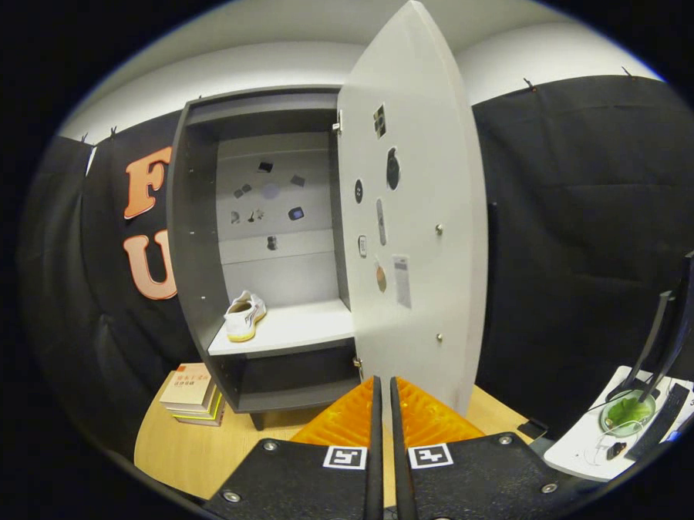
I want the one farther from the camera, the surface at [531, 260] or the dark grey shoe cabinet @ [196, 242]. Tell me briefly. Answer: The surface at [531, 260], by depth.
I want the one farther from the camera, the yellowish sole @ [242, 337] or the surface at [222, 282]. Tell me briefly. Answer: The surface at [222, 282], by depth.
I want the one farther from the camera, the surface at [294, 123] or the surface at [331, 173]. Tell me briefly. Answer: The surface at [331, 173], by depth.
